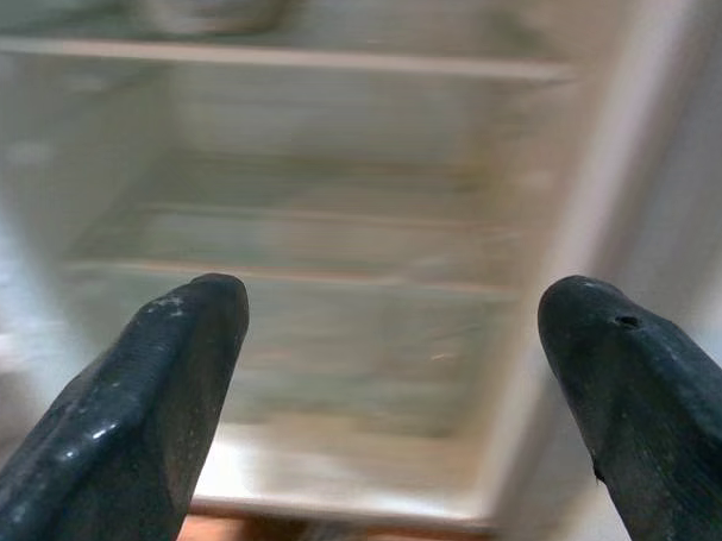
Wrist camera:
Input: In this picture, how far from the camera is the spot at [613, 370]? Report lengths in centimetres. No need to be exact. Tell me briefly.
Output: About 7 centimetres.
Input: In this picture, how far from the camera is the spot at [665, 213]? Report lengths in centimetres. No need to be exact. Tell me briefly.
Output: About 24 centimetres.
Input: In this picture, how far from the camera is the spot at [55, 352]? Report lengths in centimetres. No need to be exact. Tell me briefly.
Output: About 40 centimetres.
Input: In this picture, how far from the camera is the spot at [81, 297]? Report lengths in centimetres. No need to be exact. Tell me briefly.
Output: About 41 centimetres.
Input: In this picture, how far from the camera is the spot at [671, 484]? Report lengths in centimetres. No need to be exact. Tell me briefly.
Output: About 6 centimetres.
Input: In this picture, how far from the camera is the spot at [688, 2]? Report lengths in centimetres. No need to be exact. Tell me briefly.
Output: About 22 centimetres.
Input: Camera-to-spot at [494, 425] range? Report lengths in centimetres. No need to be exact. Tell me briefly.
Output: 47 centimetres.
